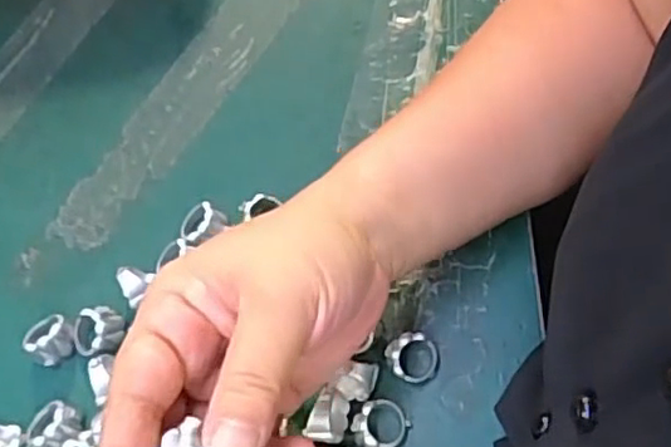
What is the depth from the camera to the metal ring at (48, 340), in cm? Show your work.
Edges: (54, 314), (53, 367)
Physical size parallel to the image plane ≈ 2.5 cm
Apparent size = √((54 − 53)² + (367 − 314)²) = 53 px
Focal length ≈ 730 px
Depth = focal length × physical size ÷ apparent size = 730 × 2.5 ÷ 53 = 34.4 cm
